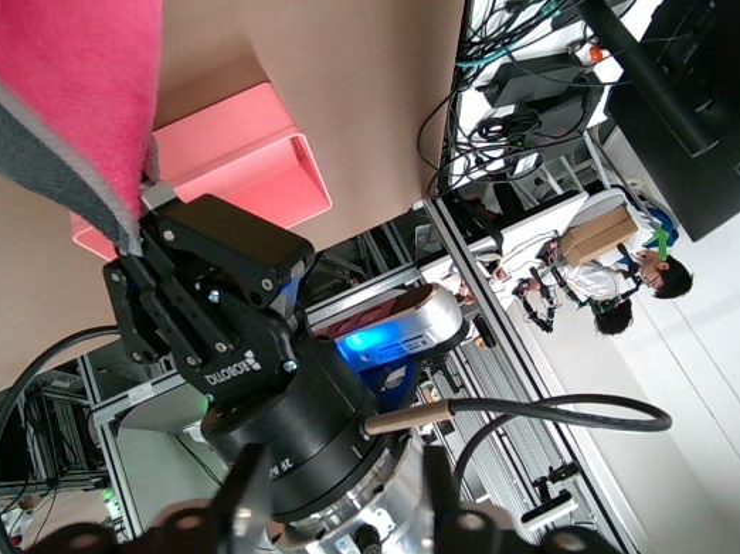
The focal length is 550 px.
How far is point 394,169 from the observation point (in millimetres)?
1135

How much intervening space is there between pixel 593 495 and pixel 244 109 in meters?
0.927

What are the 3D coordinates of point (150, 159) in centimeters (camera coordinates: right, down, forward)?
(-10.8, -5.8, 27.2)

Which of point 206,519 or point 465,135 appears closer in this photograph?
point 206,519

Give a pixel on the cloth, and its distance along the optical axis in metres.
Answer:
(50, 34), 0.207 metres

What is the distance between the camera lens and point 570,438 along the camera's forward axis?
1057mm

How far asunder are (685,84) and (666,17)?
10.7 cm

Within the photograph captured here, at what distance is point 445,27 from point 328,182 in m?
0.374

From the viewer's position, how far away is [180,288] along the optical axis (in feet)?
0.883

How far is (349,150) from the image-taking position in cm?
99.5

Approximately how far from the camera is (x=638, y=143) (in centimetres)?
104.5

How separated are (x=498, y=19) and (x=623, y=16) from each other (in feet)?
0.786

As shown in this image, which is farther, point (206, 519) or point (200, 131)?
point (200, 131)

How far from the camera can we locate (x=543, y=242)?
254.3 centimetres

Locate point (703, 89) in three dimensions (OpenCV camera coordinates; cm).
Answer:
(50.4, -28.3, 80.7)

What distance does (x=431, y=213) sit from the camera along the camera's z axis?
4.460ft

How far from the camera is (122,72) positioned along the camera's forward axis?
9.19 inches

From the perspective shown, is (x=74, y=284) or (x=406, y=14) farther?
(x=74, y=284)
